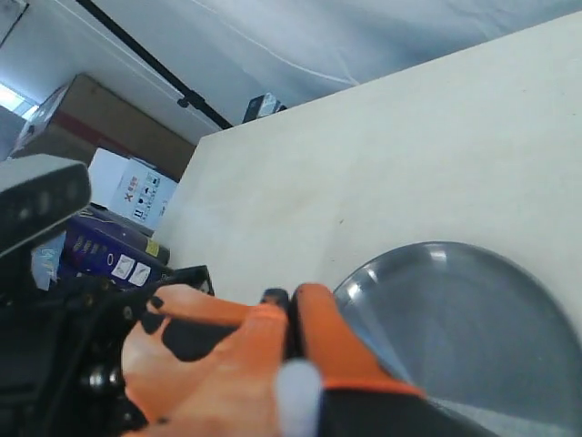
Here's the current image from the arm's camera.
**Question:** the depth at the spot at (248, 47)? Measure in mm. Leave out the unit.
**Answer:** 786

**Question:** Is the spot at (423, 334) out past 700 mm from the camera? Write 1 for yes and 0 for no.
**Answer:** 0

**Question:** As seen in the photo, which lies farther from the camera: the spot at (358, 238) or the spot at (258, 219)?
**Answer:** spot at (258, 219)

